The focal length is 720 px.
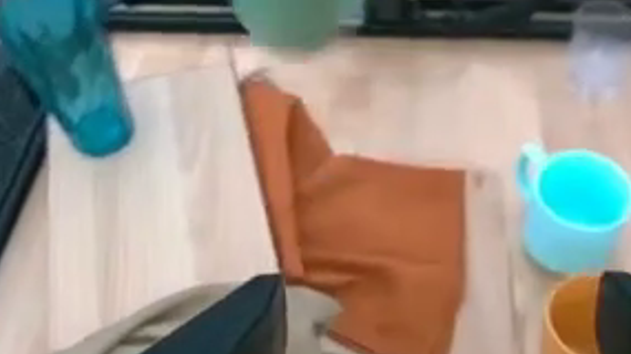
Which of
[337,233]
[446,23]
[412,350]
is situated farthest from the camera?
[446,23]

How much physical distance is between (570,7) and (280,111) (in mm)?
398

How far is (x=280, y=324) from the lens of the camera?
10.0 centimetres

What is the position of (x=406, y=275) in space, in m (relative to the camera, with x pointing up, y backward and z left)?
(-0.090, -0.649, -0.084)

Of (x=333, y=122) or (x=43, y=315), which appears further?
(x=333, y=122)

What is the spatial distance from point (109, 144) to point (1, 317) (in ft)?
0.611

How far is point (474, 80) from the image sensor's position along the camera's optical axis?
0.823m

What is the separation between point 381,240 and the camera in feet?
2.240

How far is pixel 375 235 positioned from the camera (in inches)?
27.06

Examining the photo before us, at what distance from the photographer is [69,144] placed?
2.430 feet

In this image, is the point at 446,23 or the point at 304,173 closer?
the point at 304,173

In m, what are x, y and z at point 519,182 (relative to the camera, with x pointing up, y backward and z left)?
(-0.005, -0.665, -0.194)

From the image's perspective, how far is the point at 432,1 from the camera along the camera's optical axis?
0.894 metres

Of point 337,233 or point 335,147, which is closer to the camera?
point 337,233

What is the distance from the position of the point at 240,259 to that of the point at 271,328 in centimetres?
55.0

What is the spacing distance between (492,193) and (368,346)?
0.690 feet

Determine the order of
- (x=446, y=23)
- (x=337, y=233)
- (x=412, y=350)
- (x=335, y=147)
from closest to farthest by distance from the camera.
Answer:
(x=412, y=350)
(x=337, y=233)
(x=335, y=147)
(x=446, y=23)

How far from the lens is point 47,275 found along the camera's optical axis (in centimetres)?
64.5

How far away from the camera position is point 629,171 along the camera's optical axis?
72.5cm

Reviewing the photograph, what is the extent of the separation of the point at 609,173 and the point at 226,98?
392mm

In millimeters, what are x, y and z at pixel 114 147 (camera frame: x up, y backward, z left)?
(29, -728, 196)

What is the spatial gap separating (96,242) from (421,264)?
11.64 inches

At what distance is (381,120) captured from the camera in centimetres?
79.5
